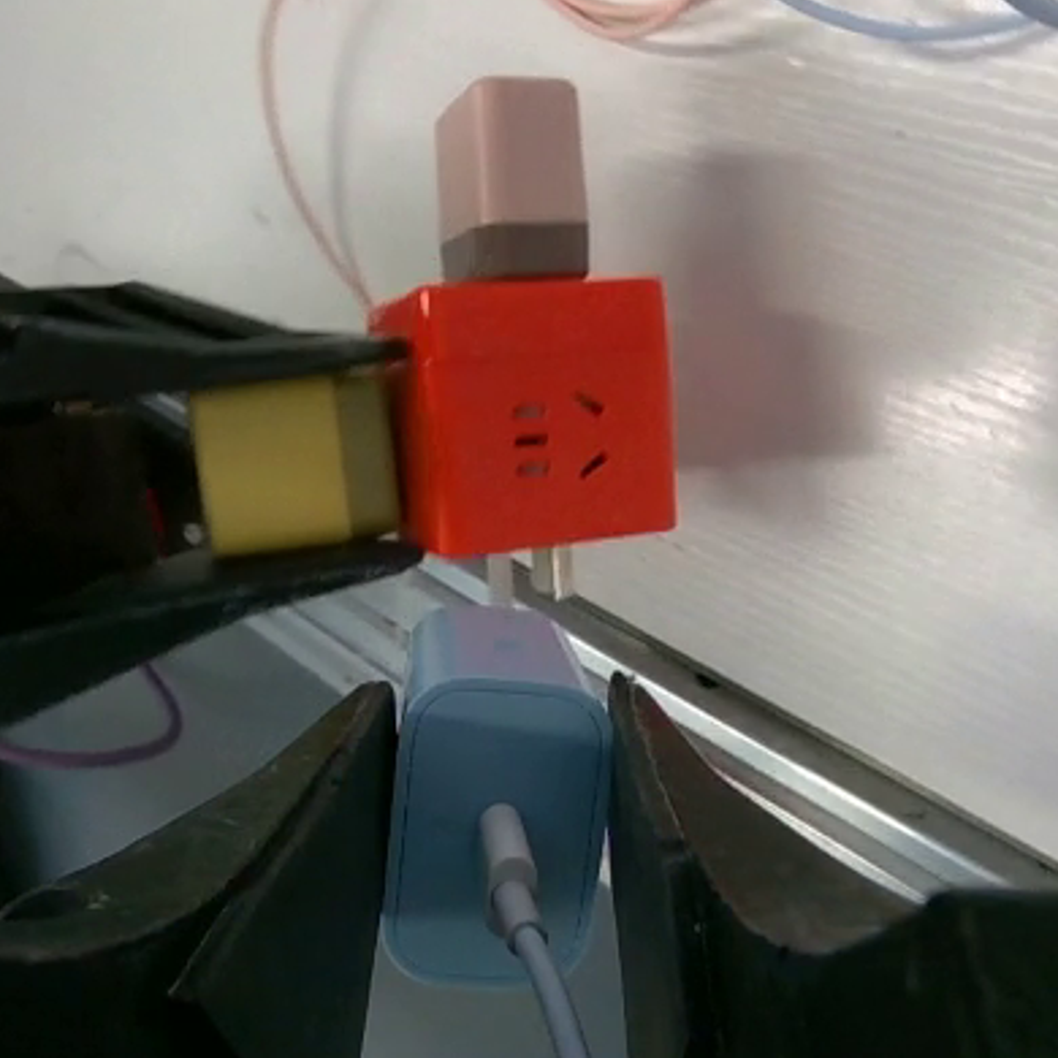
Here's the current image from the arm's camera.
Would the light-blue plug lead if the light-blue plug and the orange-red socket cube at (x=535, y=383) got reeled in toward the camera together?
yes

Suppose a laser rangefinder on the camera measures both. Which reflection returns sooner, the orange-red socket cube at (x=535, y=383) or the light-blue plug?
the light-blue plug

In standard image pixel coordinates, would the check x(the block at (x=294, y=454)) < x(the light-blue plug) pass?
yes

After turning this image 90 degrees to the left, is the block at (x=294, y=454) in the top or bottom half?
bottom

